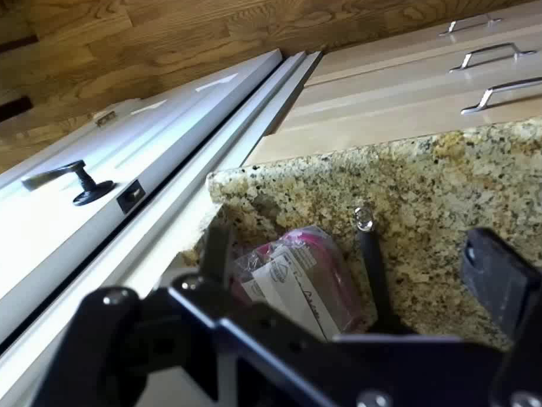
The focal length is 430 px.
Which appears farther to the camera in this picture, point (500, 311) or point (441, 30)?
point (441, 30)

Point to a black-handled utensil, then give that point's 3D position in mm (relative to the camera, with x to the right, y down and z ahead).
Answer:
(376, 265), at (129, 76, 532)

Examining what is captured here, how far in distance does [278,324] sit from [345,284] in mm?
478

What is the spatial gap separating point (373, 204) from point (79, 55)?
4.476 ft

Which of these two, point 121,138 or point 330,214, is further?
point 121,138

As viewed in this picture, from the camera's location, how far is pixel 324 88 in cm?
85.6

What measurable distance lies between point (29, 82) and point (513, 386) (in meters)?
1.86

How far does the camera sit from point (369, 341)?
0.10 meters

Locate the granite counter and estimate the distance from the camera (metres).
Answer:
[526,194], 0.452 metres

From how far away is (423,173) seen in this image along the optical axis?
0.47 metres

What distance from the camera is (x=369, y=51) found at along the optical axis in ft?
3.54

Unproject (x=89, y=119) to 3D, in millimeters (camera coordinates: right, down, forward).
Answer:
(-679, -314, 1615)

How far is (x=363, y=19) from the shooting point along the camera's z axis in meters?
1.20

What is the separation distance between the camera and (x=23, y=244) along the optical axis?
0.53 meters

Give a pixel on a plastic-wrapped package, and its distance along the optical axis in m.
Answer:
(296,277), 0.509 m

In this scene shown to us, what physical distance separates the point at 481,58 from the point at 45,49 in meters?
1.43

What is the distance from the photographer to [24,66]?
1.58m

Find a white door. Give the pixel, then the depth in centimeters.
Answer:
(37, 230), 56.0 centimeters

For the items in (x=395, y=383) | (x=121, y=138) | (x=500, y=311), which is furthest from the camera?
(x=121, y=138)

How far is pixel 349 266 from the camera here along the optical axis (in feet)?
1.83

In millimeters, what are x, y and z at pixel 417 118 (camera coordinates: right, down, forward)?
(180, -104, 532)
